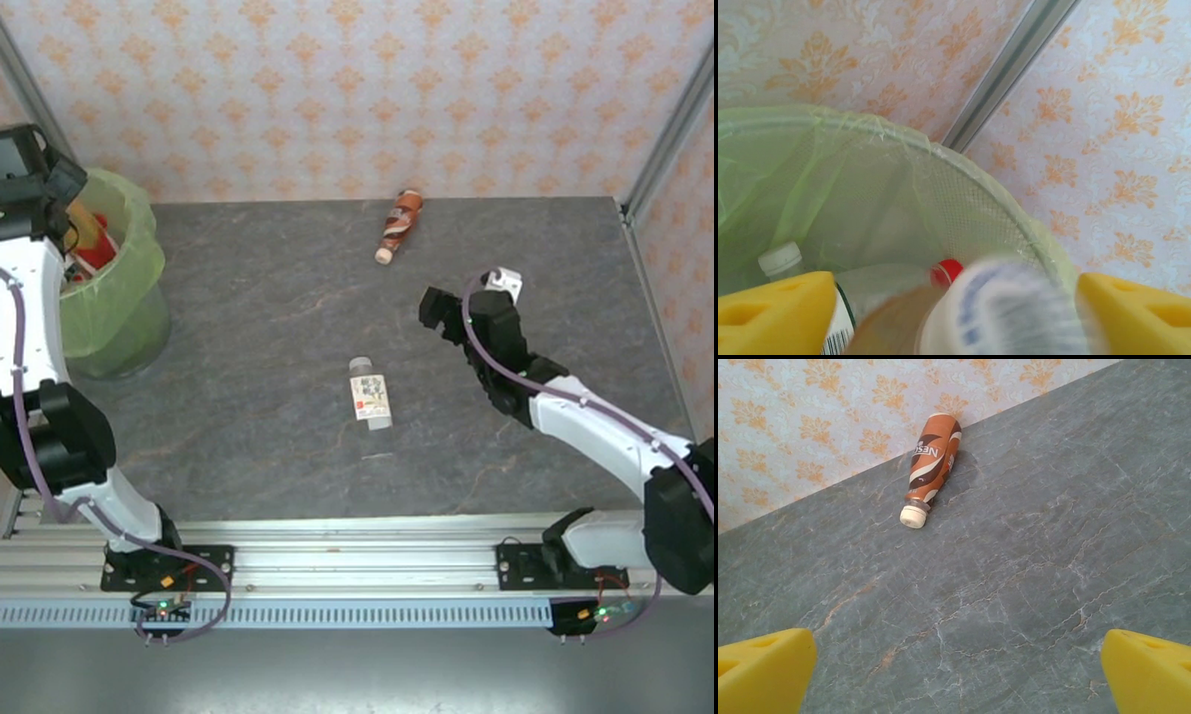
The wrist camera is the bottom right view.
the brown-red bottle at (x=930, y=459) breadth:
5.1 cm
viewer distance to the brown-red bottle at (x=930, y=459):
37.8 cm
